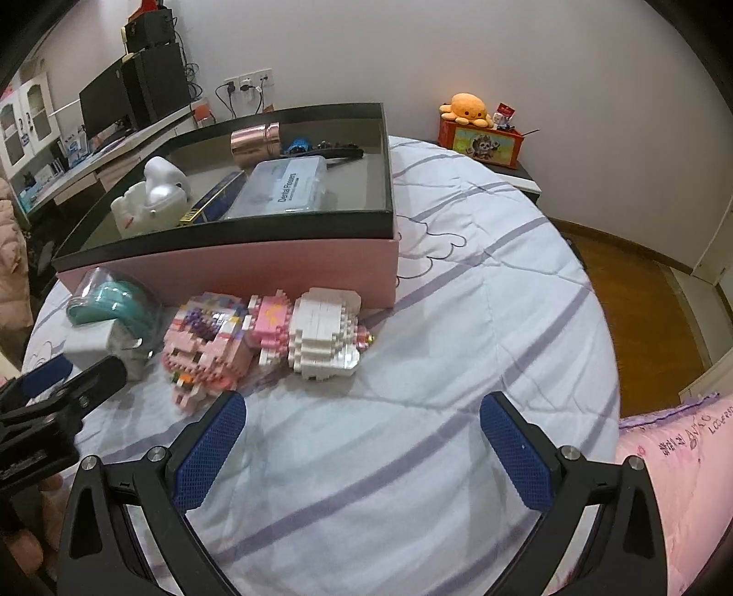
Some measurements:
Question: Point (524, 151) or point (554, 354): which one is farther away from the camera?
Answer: point (524, 151)

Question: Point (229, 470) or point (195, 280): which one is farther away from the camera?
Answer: point (195, 280)

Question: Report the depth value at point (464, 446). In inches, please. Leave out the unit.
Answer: 4.2

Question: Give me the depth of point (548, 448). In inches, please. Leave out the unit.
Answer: 2.6

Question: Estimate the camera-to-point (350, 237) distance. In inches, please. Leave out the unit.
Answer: 4.5

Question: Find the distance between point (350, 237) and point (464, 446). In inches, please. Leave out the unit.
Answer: 4.0

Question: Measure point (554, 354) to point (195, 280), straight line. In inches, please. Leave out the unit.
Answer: 7.9

